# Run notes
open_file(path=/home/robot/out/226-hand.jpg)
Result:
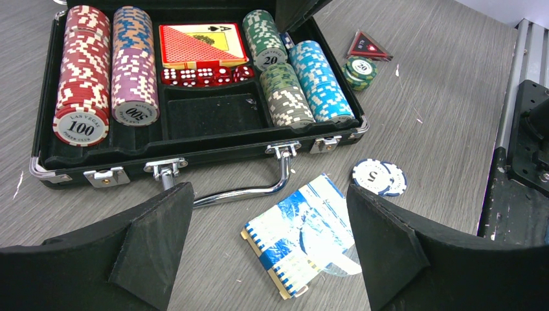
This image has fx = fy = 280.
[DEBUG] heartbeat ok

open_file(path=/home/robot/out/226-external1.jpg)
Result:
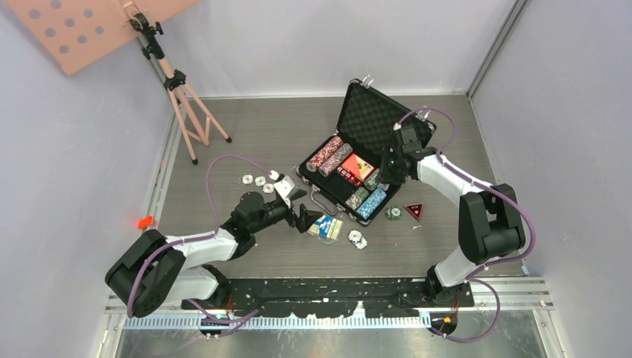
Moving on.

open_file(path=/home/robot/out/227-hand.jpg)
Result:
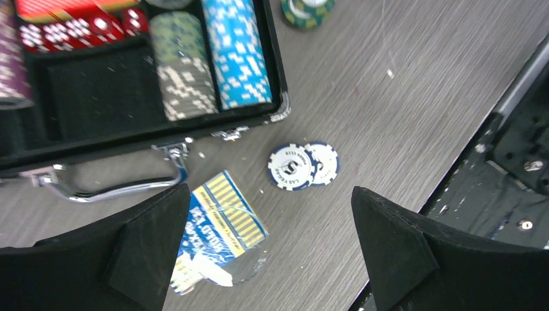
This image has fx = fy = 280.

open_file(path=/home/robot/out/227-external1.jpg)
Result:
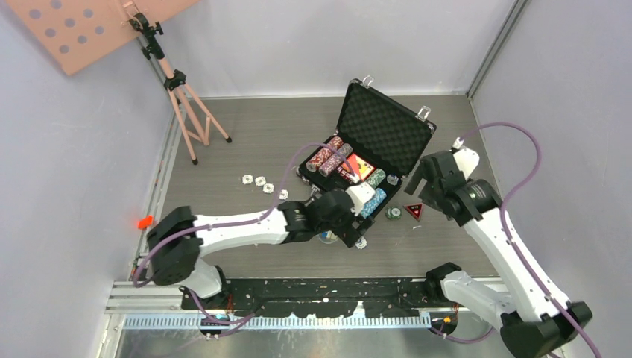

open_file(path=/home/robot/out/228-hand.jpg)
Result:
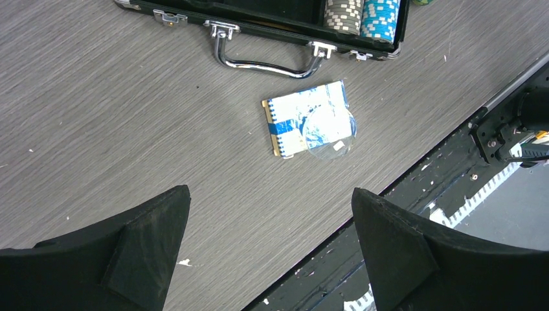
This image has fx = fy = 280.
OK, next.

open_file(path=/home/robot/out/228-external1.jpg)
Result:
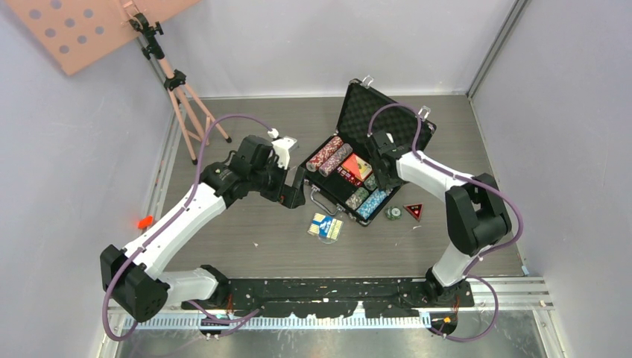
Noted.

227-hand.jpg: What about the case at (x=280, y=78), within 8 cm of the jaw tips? no
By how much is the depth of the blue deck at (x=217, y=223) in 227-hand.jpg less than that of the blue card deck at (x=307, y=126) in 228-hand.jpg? 8.2 cm
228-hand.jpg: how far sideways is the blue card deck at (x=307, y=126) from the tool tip right by 4.0 cm
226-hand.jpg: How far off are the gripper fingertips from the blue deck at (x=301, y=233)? 9.4 cm
